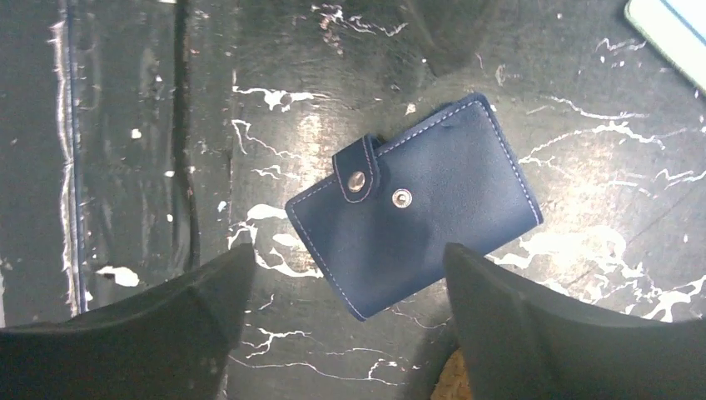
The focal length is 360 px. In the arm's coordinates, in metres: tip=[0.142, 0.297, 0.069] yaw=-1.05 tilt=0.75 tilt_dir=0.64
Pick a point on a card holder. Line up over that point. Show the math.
Card holder: pixel (425, 191)
Spot straight below the gripper: (342, 234)
Offset right in the picture ≈ 0.038 m
Offset up in the picture ≈ 0.022 m
Picture right, in the arm's axes = (cos(yaw), sin(yaw)) = (cos(-1.05), sin(-1.05)) = (0.498, -0.867)
Picture up, in the arm's axes = (-sin(yaw), cos(yaw)) = (0.867, 0.498)
Move = offset right × picture right + offset up × picture up = 0.038 × (0.498, -0.867) + 0.022 × (0.867, 0.498) = (0.038, -0.022) m
Goal = tip + move = (0.142, 0.297) + (0.038, -0.022) = (0.180, 0.275) m
Distance to move = √(0.038² + (-0.022)²) = 0.044 m
Lined up before moving (within 0.02 m)? 0.044 ≥ 0.02, so no
